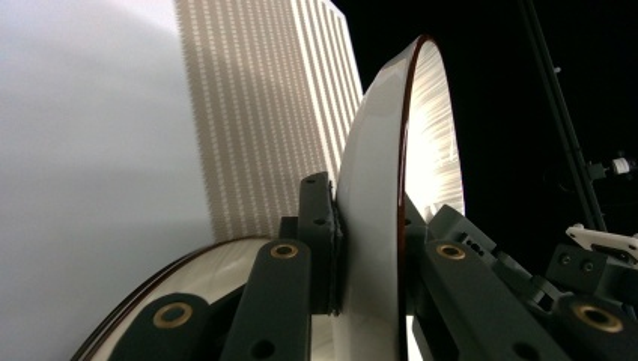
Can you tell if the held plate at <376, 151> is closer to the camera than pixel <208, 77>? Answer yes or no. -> yes
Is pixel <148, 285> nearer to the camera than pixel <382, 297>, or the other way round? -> pixel <382, 297>
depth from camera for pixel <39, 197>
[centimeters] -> about 12.0 cm
